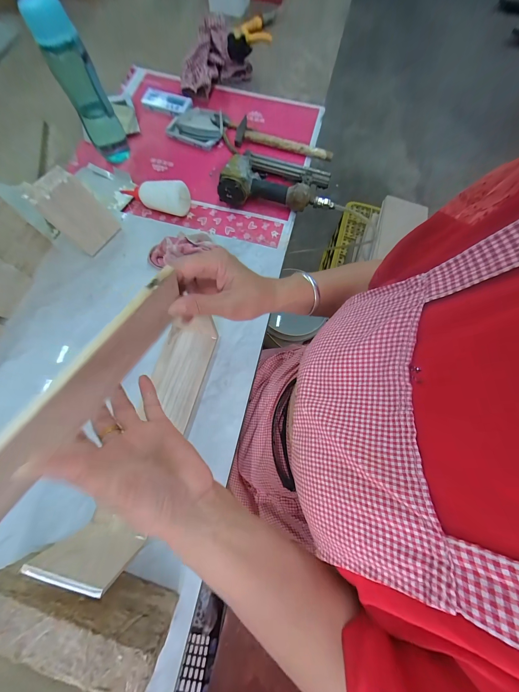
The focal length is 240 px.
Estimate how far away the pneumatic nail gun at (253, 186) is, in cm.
55.7
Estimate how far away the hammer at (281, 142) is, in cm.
62.5
